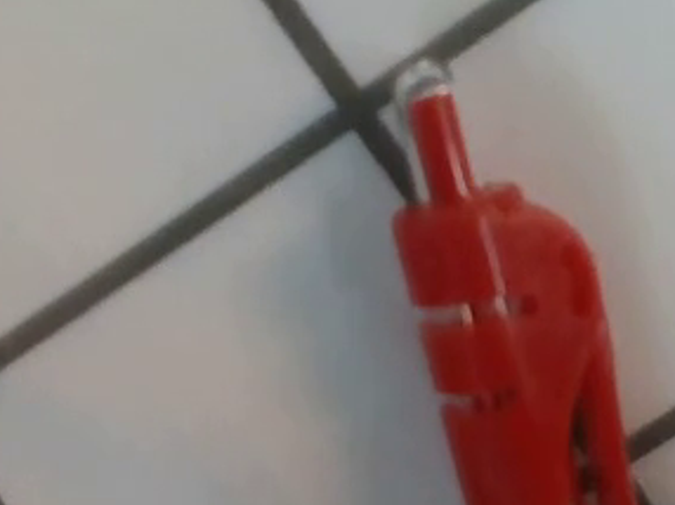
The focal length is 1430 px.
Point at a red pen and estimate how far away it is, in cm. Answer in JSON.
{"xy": [501, 277], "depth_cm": 11.7}
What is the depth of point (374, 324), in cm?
12.7
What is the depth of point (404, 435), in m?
0.129
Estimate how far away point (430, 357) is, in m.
0.120
